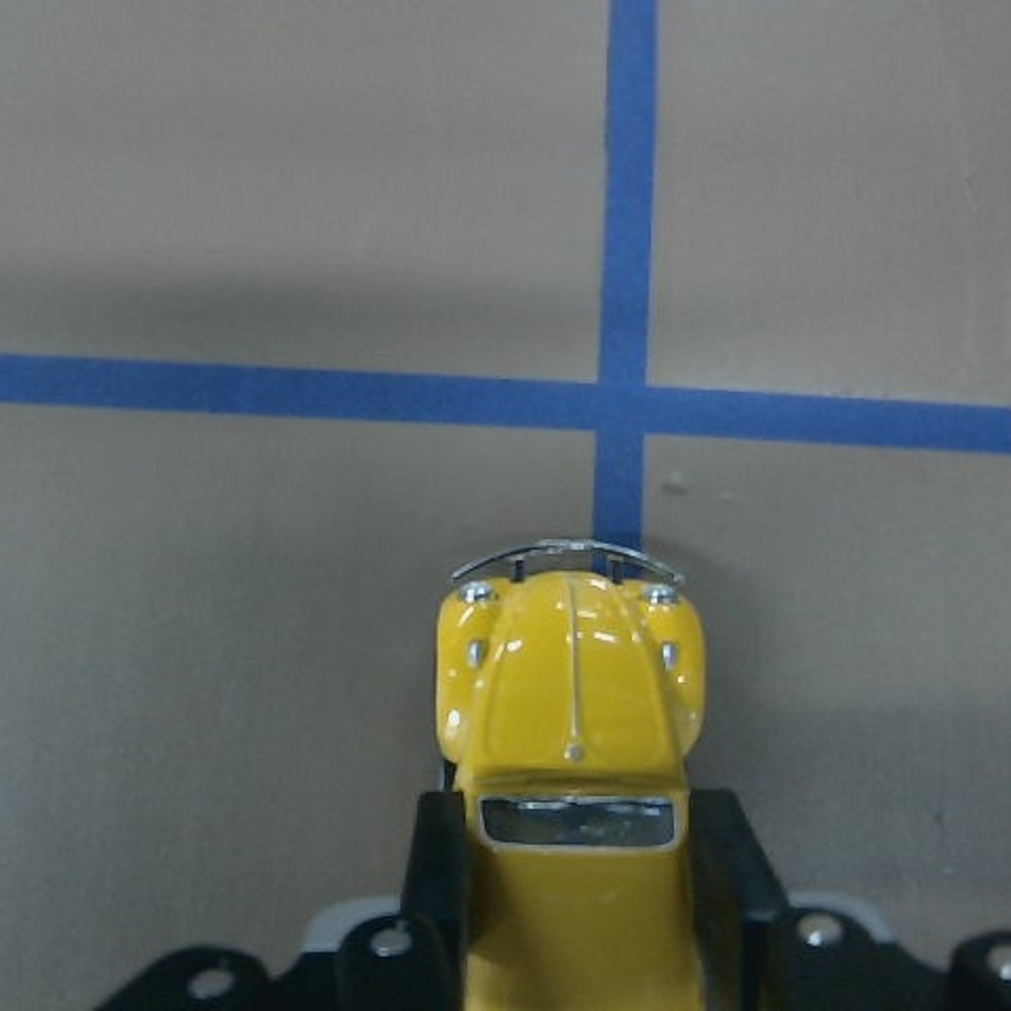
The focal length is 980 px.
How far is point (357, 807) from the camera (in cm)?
18.6
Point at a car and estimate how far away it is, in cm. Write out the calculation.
Position in the image: (569, 664)
Endpoints: (451, 775), (685, 775)
Apparent span = 685 - 451 = 234 px
Real span ≈ 3.5 cm
Distance = focal length × real span / apparent span = 980 × 3.5 / 234 = 14.7 cm
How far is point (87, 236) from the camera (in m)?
0.203
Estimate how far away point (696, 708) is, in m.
0.160
